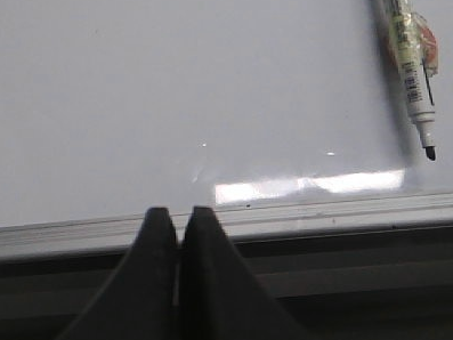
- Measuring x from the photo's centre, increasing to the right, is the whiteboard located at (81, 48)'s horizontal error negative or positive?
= negative
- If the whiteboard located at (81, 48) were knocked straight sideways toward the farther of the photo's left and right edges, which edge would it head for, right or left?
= right
